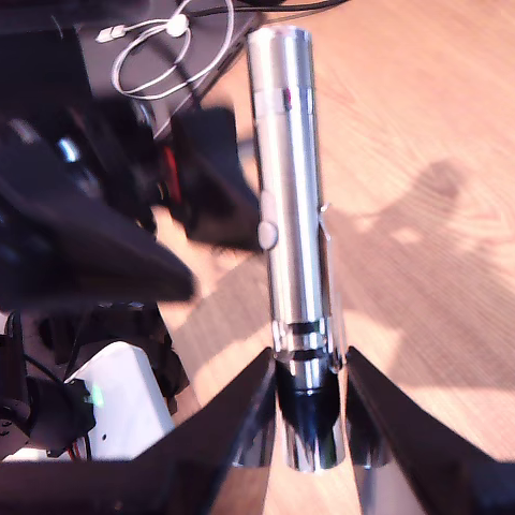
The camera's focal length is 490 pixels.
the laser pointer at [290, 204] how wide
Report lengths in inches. The breadth of the laser pointer at [290, 204] is about 0.6 in.
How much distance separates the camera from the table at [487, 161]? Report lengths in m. The estimated depth of the table at [487, 161] from the camera is 0.396 m.
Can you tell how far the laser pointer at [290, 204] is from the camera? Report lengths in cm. The camera is separated from the laser pointer at [290, 204] by 11.5 cm.
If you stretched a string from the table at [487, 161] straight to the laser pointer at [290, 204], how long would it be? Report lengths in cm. From the table at [487, 161] to the laser pointer at [290, 204] it is 32.6 cm.
